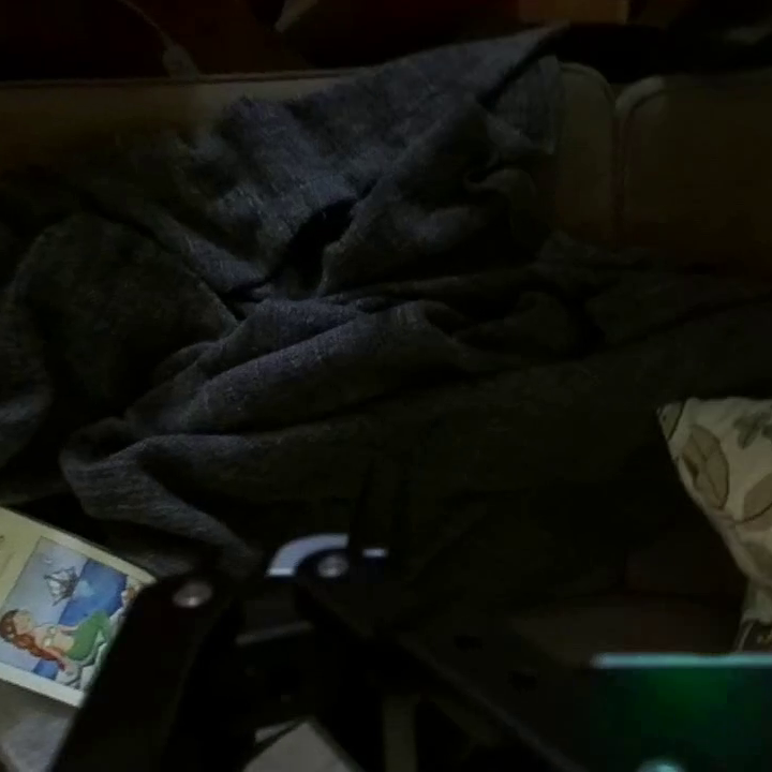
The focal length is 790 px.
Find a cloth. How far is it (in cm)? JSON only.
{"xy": [248, 333], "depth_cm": 67.8}
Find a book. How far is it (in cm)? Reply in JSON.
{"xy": [19, 593], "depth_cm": 66.1}
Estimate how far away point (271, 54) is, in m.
0.917
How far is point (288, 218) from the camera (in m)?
0.700
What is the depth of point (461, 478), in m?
0.763
